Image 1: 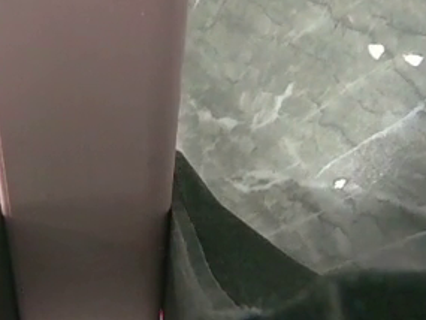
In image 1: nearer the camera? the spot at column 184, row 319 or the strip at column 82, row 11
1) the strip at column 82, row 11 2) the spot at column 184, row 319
1) the strip at column 82, row 11

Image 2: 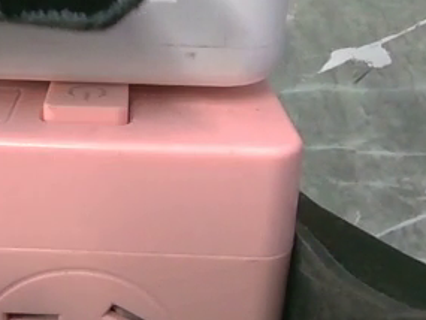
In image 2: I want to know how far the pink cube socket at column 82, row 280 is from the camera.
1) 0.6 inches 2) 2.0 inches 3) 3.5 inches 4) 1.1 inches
3) 3.5 inches

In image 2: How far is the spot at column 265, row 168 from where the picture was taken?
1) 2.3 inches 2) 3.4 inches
2) 3.4 inches

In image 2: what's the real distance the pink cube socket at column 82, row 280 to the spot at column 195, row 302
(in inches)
0.6 inches.

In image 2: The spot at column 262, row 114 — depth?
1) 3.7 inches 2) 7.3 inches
1) 3.7 inches

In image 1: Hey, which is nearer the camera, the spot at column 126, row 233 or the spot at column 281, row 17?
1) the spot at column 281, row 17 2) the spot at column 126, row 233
2) the spot at column 126, row 233

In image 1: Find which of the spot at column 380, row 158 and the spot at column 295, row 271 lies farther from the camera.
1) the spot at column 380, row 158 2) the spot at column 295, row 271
1) the spot at column 380, row 158

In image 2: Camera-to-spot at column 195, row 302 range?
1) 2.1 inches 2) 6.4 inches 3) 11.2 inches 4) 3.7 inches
4) 3.7 inches

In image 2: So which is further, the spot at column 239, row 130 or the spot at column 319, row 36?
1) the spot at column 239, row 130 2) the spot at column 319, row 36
2) the spot at column 319, row 36

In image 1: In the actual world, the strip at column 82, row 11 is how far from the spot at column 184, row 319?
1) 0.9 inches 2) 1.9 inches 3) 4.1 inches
2) 1.9 inches

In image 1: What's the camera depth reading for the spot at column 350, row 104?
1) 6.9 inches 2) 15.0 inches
1) 6.9 inches

